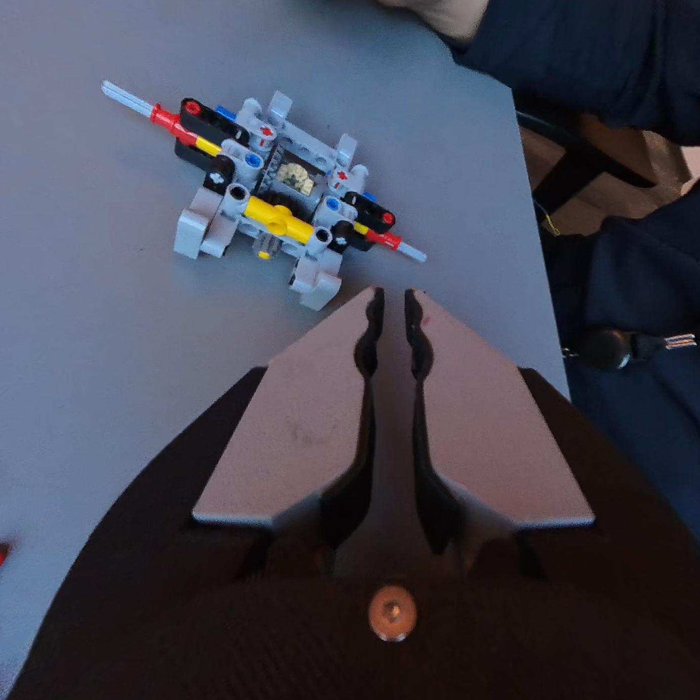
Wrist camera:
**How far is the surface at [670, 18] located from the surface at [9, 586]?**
48.2 cm

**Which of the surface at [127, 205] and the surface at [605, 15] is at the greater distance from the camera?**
the surface at [605, 15]

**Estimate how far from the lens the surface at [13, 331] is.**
13.0 cm

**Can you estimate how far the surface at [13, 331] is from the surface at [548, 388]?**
14.7 cm

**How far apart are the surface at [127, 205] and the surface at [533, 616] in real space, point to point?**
16.8 cm

